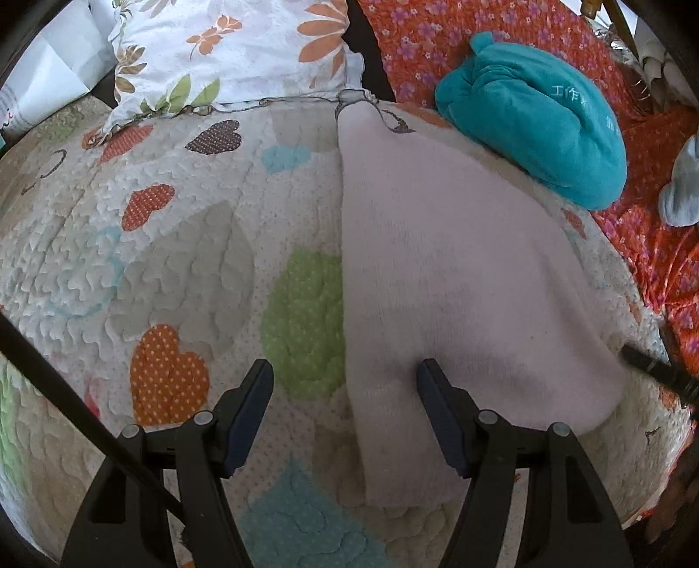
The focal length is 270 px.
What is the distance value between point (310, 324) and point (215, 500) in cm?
11.1

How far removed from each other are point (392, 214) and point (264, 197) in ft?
0.356

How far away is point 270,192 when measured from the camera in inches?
8.11

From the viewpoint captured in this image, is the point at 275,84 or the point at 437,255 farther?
the point at 275,84

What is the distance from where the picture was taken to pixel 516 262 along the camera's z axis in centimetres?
15.2

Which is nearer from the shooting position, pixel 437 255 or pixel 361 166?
pixel 437 255

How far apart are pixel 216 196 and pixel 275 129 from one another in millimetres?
131

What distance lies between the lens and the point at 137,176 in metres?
0.206

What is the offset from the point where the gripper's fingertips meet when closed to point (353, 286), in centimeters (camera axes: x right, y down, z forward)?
(0.4, -3.8, 1.1)

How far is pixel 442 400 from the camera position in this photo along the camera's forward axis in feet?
0.275

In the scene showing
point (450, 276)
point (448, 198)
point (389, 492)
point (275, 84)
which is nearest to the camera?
point (389, 492)

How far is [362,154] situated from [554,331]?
0.195 m

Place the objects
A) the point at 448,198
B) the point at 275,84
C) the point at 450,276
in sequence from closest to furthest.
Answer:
the point at 450,276, the point at 448,198, the point at 275,84

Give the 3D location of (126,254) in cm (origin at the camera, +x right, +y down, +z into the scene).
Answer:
(-17.3, -3.0, 15.9)

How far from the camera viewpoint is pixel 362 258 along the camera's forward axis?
0.147 metres

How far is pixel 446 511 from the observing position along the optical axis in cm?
9.9

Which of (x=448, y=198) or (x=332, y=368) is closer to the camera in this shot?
(x=332, y=368)

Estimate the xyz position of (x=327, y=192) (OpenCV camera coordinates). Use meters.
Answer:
(-0.015, -0.082, 0.211)

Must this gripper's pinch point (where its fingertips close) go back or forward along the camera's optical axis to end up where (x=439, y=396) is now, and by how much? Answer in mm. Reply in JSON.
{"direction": "back", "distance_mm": 44}

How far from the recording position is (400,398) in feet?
0.348

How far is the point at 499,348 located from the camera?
0.117 meters

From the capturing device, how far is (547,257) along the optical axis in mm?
159

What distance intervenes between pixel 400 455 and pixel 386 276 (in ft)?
0.286

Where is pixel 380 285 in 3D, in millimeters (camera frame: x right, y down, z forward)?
(18, -3, 135)

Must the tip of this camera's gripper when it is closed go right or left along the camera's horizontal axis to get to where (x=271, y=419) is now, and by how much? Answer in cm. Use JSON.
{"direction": "left", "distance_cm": 3.6}

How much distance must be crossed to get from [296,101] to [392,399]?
0.385 metres

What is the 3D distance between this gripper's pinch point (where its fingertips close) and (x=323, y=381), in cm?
1.5
